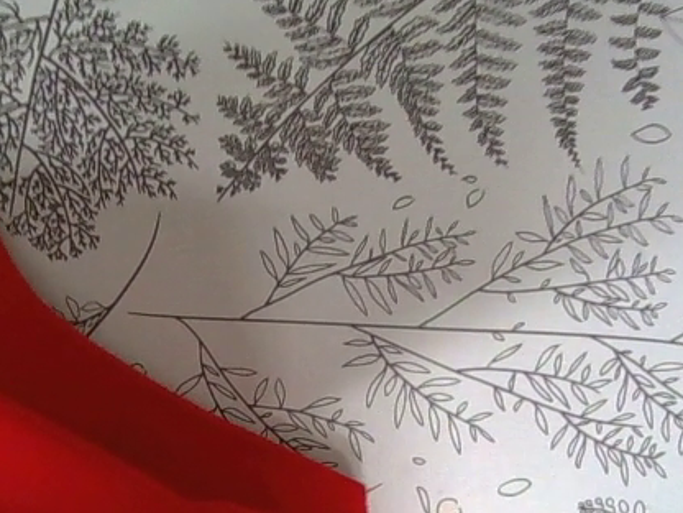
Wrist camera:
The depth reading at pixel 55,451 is 12.5 centimeters.
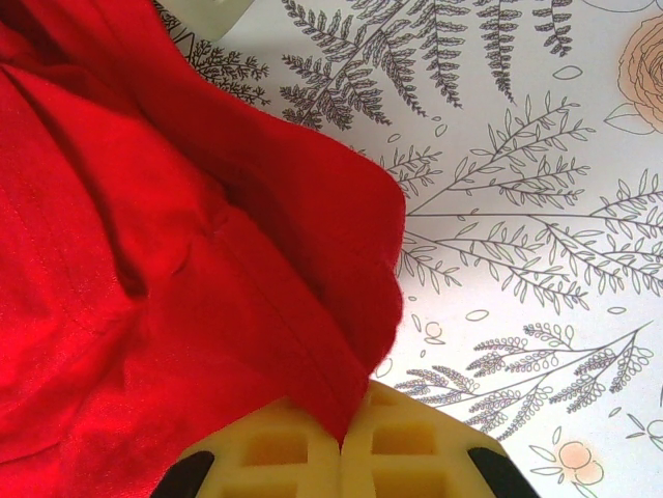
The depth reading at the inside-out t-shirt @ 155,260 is 14.5 centimeters.
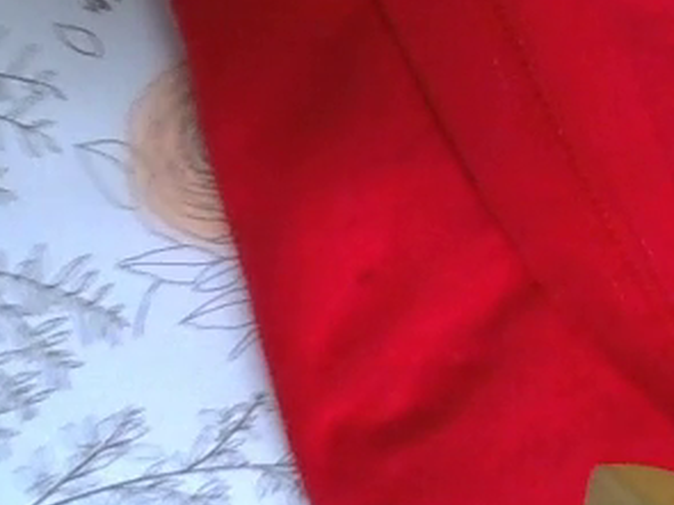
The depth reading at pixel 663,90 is 20.0 centimeters.
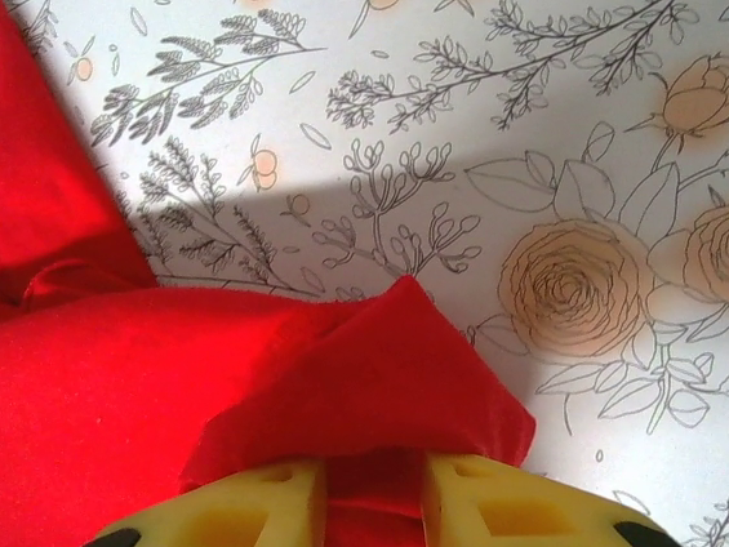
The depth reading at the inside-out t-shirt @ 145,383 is 14.8 centimeters.
